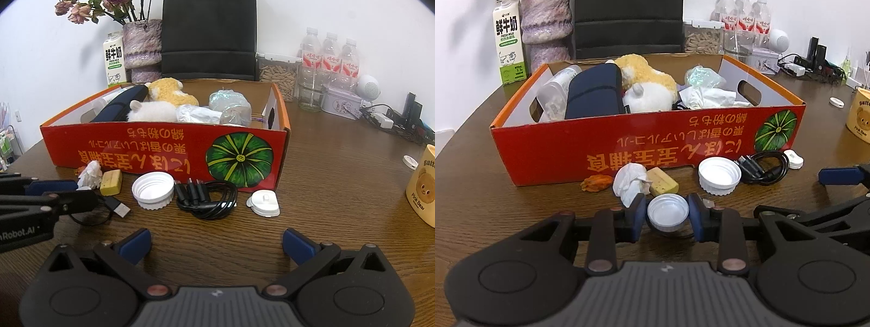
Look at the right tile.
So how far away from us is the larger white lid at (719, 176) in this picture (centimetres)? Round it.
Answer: 21 centimetres, roughly.
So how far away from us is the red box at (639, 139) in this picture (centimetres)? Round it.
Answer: 20 centimetres, roughly.
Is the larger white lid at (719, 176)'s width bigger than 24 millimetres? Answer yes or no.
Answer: yes
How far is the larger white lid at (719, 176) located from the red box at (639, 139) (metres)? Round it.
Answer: That's roughly 0.08 metres.
